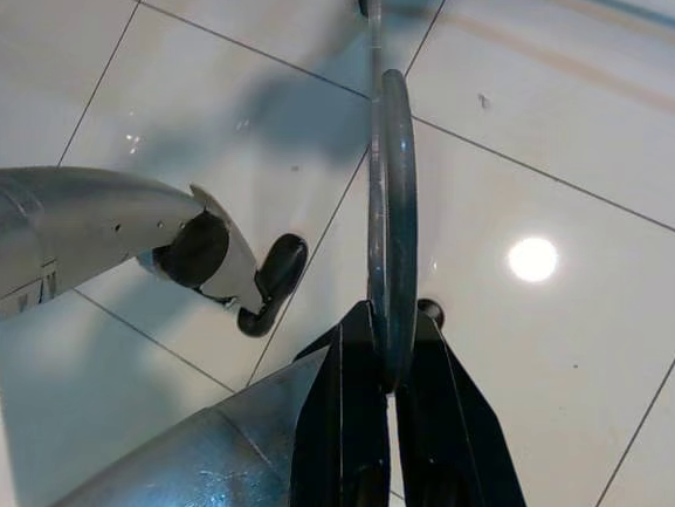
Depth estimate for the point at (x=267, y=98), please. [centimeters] ~82.1 cm.
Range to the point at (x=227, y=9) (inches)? ~33.7 in.
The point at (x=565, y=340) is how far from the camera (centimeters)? ~68.2 cm.
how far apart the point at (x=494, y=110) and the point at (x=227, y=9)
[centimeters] ~51.7 cm.
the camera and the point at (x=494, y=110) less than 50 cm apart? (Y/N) N.
